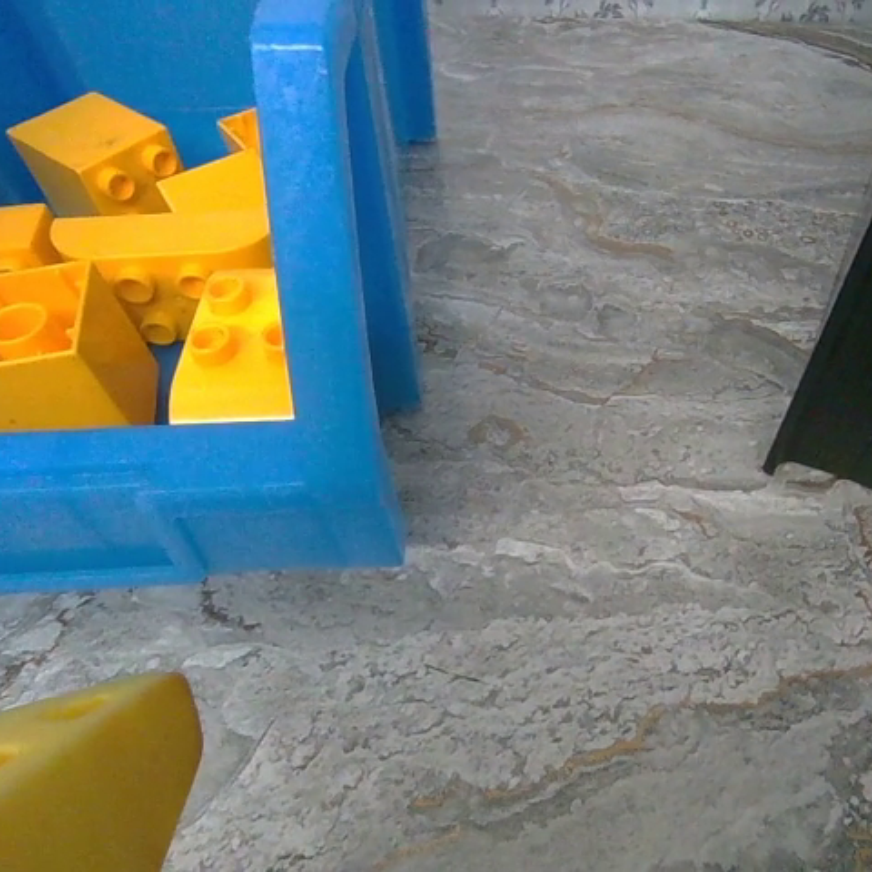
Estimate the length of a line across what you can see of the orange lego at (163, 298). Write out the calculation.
Real size: about 3.6 cm
Opposite edges: (159, 215), (166, 344)
Size in pixels = sqrt((166 - 159)^2 + (344 - 215)^2) = 129 px
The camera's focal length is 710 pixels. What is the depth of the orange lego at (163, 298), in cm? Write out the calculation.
Depth = focal length * real size / size in pixels = 710 * 3.6 / 129 = 19.8 cm
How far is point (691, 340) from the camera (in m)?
0.218
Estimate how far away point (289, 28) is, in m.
0.098
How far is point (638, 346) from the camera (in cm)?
21.6
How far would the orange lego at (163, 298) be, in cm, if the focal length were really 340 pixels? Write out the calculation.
Depth = focal length * real size / size in pixels = 340 * 3.6 / 129 = 9.5 cm
